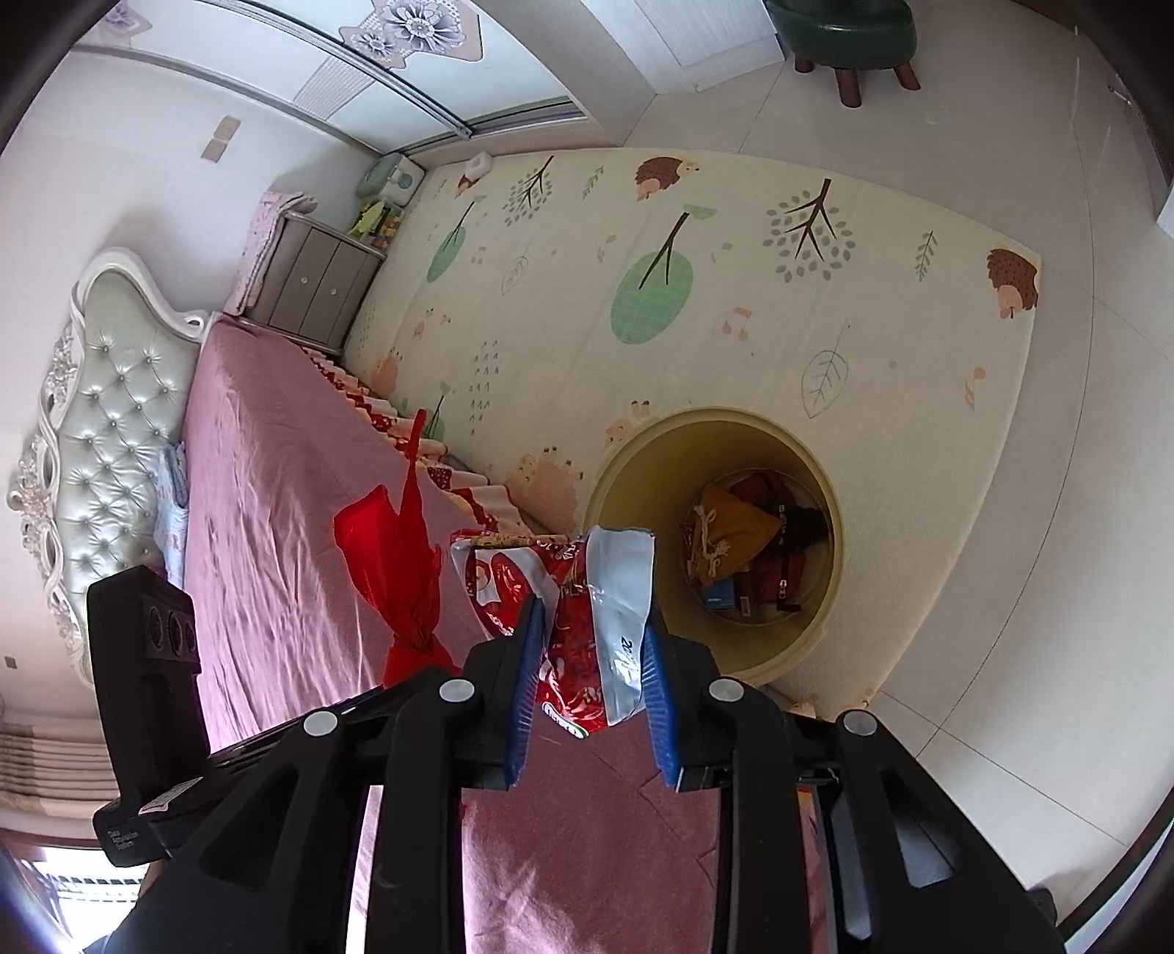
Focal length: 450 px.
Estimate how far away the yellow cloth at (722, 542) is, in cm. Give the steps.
Real size ≈ 12.9 cm
Opposite edges: (701, 583), (745, 502)
Size in the image = √((745 - 701)² + (583 - 502)²) = 92 px
Depth = focal length · real size / size in the image = 450 · 12.9 / 92 = 63.1 cm
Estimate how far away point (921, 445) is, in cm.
52.3
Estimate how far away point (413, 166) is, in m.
1.361
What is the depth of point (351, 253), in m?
1.328
